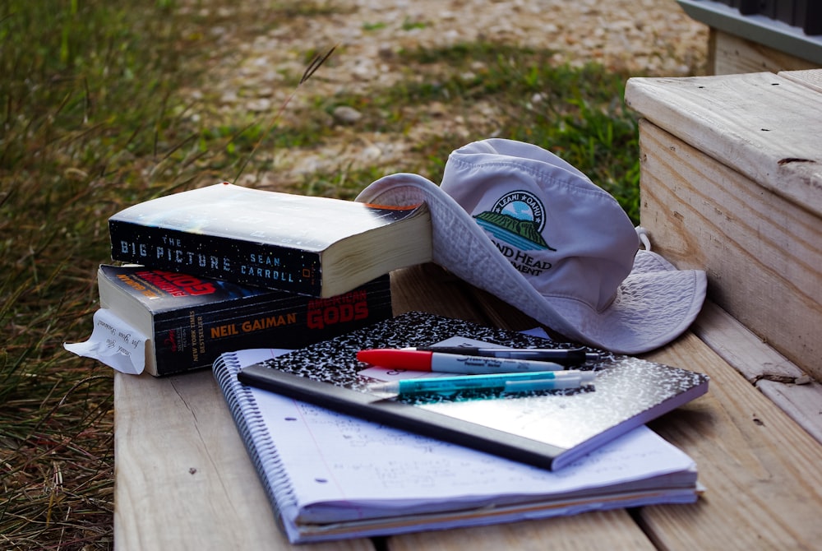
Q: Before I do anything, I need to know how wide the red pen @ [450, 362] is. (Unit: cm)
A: 1.1cm
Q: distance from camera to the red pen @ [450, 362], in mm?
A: 860mm
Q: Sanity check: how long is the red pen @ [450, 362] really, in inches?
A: 4.9in
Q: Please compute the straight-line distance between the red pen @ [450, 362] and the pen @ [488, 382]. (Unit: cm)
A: 3.1cm
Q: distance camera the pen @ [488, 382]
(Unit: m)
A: 0.841m
